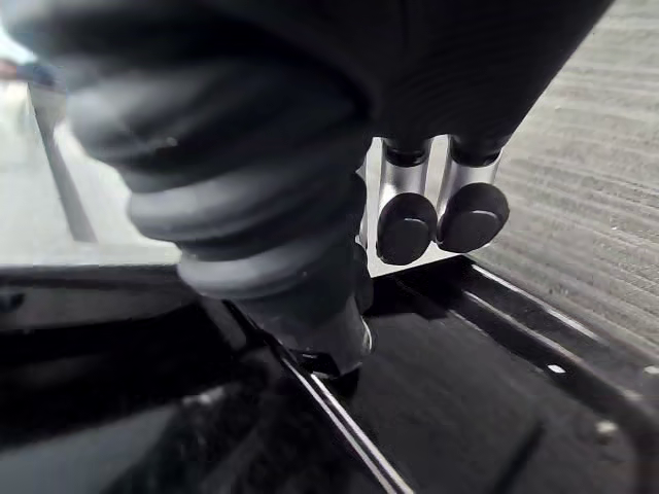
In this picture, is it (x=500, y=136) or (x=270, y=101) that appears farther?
(x=500, y=136)

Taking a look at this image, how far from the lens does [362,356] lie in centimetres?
12.7

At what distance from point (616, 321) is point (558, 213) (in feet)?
0.560

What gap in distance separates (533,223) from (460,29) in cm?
53.2

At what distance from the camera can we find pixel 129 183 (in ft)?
0.214

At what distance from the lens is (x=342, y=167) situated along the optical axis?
6.5cm

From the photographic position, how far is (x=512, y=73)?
0.066 meters

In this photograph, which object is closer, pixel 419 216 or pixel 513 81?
pixel 513 81

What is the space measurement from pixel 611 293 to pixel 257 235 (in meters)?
0.561

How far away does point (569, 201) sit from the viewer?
0.451m

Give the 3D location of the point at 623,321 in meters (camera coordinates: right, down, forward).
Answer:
(0.421, 0.087, 0.429)

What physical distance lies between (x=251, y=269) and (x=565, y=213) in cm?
54.0

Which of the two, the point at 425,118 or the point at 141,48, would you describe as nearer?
the point at 141,48

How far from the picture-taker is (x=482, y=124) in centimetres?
8.4

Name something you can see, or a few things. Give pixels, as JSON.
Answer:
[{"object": "dishwasher door", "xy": [514, 413]}]

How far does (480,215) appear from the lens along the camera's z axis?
11.9 cm

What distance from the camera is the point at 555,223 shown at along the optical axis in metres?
0.467

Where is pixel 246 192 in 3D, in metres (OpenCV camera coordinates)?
(-0.015, -0.013, 0.060)
